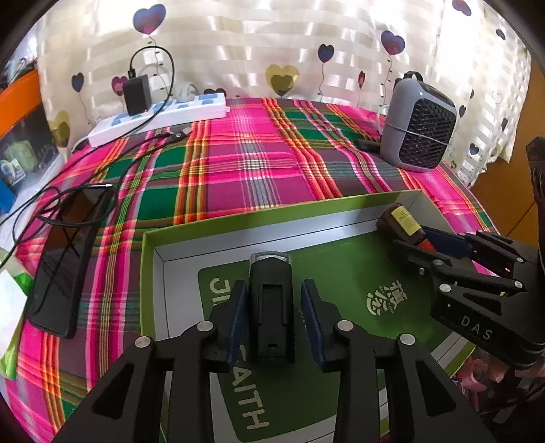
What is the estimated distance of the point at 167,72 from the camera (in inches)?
10.95

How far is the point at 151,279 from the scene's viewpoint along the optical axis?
0.344ft

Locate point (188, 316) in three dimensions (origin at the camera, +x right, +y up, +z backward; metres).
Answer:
(-0.052, -0.052, -0.116)

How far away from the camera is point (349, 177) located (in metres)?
0.221

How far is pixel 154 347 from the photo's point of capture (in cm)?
6.3

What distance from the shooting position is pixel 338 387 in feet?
0.312

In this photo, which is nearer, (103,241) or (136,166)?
(103,241)

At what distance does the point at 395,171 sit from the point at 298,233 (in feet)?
0.606

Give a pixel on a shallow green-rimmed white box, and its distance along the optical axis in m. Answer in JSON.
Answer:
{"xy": [273, 218], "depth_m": 0.138}

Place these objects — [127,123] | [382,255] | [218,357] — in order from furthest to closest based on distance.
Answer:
[127,123] → [382,255] → [218,357]

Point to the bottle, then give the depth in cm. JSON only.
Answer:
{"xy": [400, 222], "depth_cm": 14.2}

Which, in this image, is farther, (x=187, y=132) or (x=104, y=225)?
(x=187, y=132)

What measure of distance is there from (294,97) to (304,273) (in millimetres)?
401

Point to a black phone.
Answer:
(65, 266)

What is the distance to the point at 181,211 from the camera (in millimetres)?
167

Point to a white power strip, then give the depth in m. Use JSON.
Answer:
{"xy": [157, 119], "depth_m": 0.260}

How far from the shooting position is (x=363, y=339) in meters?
0.066

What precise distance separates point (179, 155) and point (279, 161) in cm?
11.9

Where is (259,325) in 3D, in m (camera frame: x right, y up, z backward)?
(-0.006, -0.047, -0.098)

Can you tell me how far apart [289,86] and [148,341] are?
46.6 centimetres

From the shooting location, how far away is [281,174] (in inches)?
8.20
